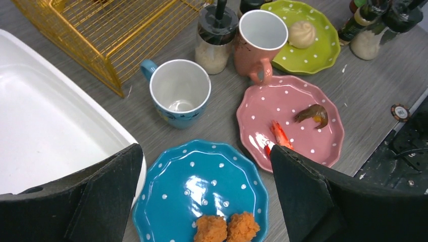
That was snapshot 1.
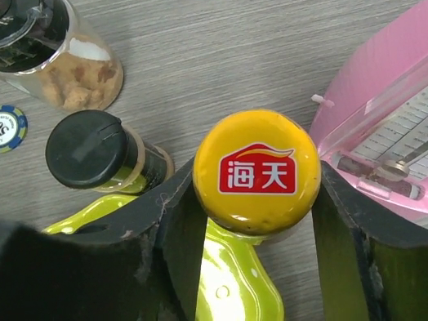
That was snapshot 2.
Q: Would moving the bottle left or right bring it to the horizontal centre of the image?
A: Right.
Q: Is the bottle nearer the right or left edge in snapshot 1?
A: Right.
